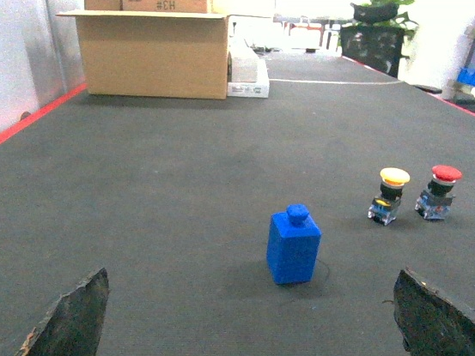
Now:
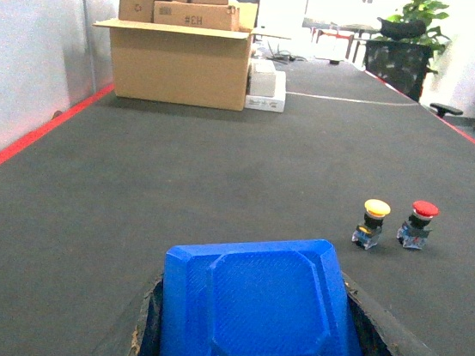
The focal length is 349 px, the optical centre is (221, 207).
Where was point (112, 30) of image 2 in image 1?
[78, 19]
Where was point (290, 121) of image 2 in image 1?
[277, 105]
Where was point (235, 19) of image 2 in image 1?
[210, 1]
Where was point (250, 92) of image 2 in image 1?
[232, 79]
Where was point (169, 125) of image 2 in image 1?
[149, 118]
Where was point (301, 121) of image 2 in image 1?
[288, 104]
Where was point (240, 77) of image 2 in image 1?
[220, 62]
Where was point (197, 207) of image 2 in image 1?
[191, 196]
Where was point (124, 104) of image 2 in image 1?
[99, 101]
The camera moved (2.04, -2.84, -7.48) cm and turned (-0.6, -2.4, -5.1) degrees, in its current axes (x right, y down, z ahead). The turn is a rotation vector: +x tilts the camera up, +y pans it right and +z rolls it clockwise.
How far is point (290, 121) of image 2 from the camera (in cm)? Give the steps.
Match in image 1: (277, 105)
Lens distortion: small
Corrected for the turn = (277, 105) rotated by (0.6, 2.4, 5.1) degrees = (301, 106)
Disparity in y = 106 - 121 = -15 px
Pixels from centre = 106 - 207 = -101 px
Depth = (focal length * move down - pixels from centre * move ahead) / disparity = (349 * (-2.84) - (-101) * (-7.48)) / (-15) = (-991.16 - 755.48) / (-15) = -1746.64 / (-15) = 116.4 cm
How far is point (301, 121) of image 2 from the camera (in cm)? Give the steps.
Match in image 1: (288, 104)
Lens distortion: small
Corrected for the turn = (288, 104) rotated by (0.6, 2.4, 5.1) degrees = (313, 106)
Disparity in y = 106 - 121 = -15 px
Pixels from centre = 106 - 207 = -101 px
Depth = (focal length * move down - pixels from centre * move ahead) / disparity = (349 * (-2.84) - (-101) * (-7.48)) / (-15) = (-991.16 - 755.48) / (-15) = -1746.64 / (-15) = 116.4 cm
